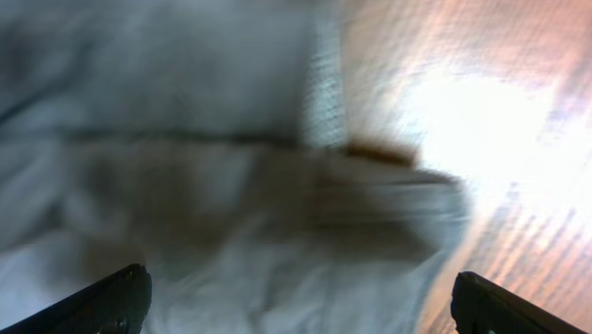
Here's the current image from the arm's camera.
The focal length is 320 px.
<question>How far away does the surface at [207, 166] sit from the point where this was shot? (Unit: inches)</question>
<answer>4.3 in.</answer>
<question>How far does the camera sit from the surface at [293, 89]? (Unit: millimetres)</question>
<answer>101 mm.</answer>
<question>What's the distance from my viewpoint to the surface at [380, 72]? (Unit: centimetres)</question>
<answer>10.0 cm.</answer>
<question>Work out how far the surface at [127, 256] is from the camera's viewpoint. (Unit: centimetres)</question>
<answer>12.0 cm.</answer>
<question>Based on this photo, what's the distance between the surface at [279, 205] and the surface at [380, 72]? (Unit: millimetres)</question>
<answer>57 mm.</answer>
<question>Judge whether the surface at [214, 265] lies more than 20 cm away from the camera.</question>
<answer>No.</answer>
